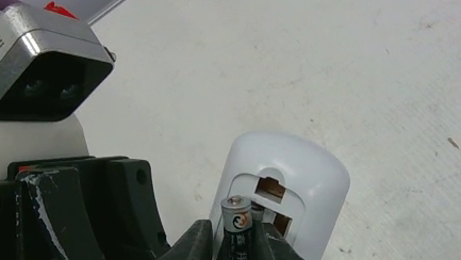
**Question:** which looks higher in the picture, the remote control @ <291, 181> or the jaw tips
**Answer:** the remote control @ <291, 181>

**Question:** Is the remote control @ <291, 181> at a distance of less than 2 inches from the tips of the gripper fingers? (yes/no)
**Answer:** yes

